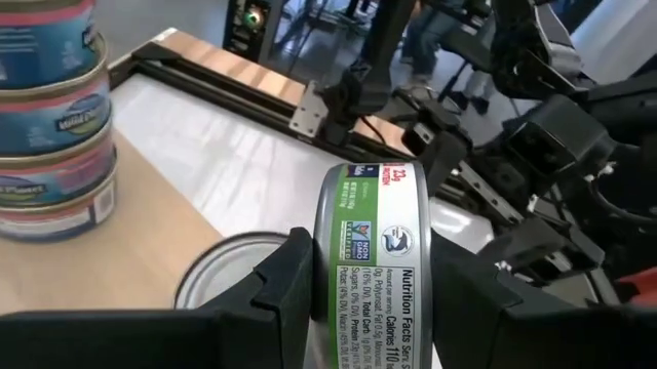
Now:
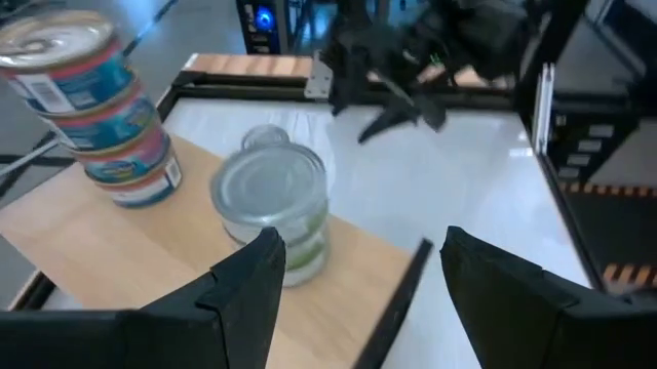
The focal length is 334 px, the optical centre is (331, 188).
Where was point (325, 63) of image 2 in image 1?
[324, 99]
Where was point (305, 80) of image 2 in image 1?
[293, 109]
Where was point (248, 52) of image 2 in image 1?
[226, 44]
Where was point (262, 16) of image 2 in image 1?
[252, 14]
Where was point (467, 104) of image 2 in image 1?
[448, 194]
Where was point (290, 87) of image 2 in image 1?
[273, 111]
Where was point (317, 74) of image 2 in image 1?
[308, 107]
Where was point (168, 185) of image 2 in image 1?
[90, 219]
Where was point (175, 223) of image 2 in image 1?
[79, 289]
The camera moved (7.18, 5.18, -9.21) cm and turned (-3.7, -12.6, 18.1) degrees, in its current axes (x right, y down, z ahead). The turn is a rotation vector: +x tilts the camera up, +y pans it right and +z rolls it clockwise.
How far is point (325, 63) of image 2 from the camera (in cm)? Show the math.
Same point in image 1: (324, 99)
Lens distortion: small
Without the rotation = (324, 99) rotated by (3.7, 12.6, -18.1) degrees = (366, 70)
Disparity in x = 366 - 325 = 41 px
Pixels from centre = 366 - 331 = 35 px
Depth = (focal length * move right - pixels from centre * move ahead) / disparity = (334 * 7.18 - 35 * (-9.21)) / 41 = (2398.12 - (-322.35)) / 41 = 2720.47 / 41 = 66.4 cm
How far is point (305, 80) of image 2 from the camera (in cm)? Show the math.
Same point in image 1: (293, 109)
Lens distortion: small
Without the rotation = (293, 109) rotated by (3.7, 12.6, -18.1) degrees = (339, 91)
Disparity in x = 339 - 305 = 34 px
Pixels from centre = 339 - 331 = 8 px
Depth = (focal length * move right - pixels from centre * move ahead) / disparity = (334 * 7.18 - 8 * (-9.21)) / 34 = (2398.12 - (-73.68)) / 34 = 2471.8 / 34 = 72.7 cm
